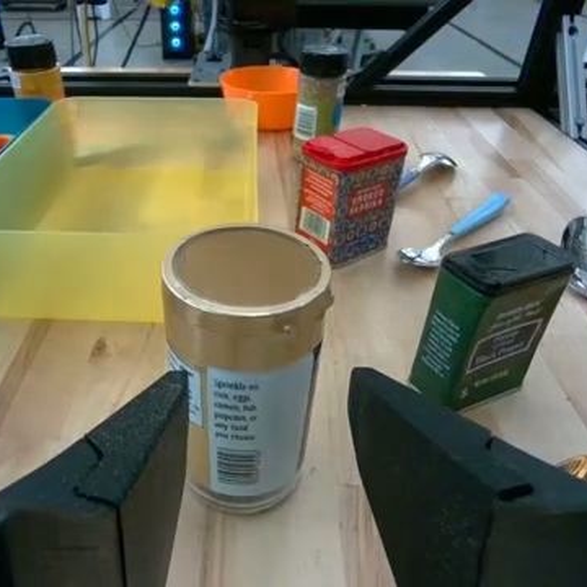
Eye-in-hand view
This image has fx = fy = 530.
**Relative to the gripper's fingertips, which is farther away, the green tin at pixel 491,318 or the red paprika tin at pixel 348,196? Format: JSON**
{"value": "red paprika tin"}

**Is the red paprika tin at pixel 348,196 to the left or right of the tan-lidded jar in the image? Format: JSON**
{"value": "right"}

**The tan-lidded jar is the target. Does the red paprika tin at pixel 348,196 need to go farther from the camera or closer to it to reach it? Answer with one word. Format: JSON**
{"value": "closer"}

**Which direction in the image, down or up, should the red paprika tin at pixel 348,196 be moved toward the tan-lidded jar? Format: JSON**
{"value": "down"}

